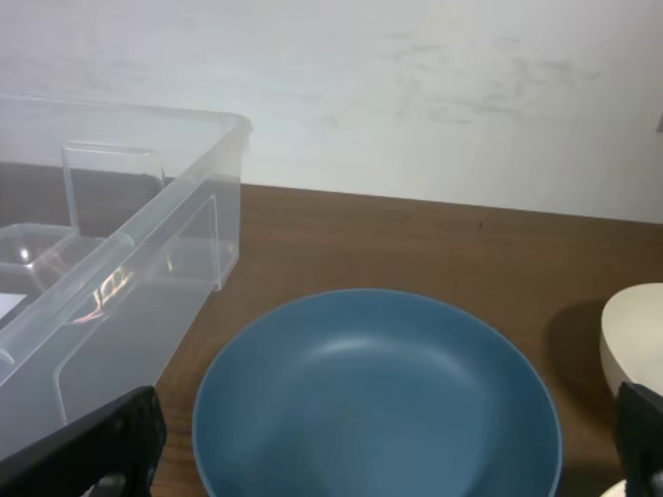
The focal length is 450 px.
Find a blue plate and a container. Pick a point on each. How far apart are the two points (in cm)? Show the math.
Blue plate: pixel (372, 398), depth ≈ 31.6 cm
Container: pixel (89, 187), depth ≈ 44.1 cm
Offset in the image plane ≈ 32.8 cm
Depth offset = 44.1 − 31.6 = 12.5 cm
Straight-line distance = √(offset in the image plane² + depth offset²) = √(32.8² + 12.5²) = 35.1 cm
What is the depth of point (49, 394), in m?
0.189
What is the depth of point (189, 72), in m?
0.560
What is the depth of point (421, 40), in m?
0.534
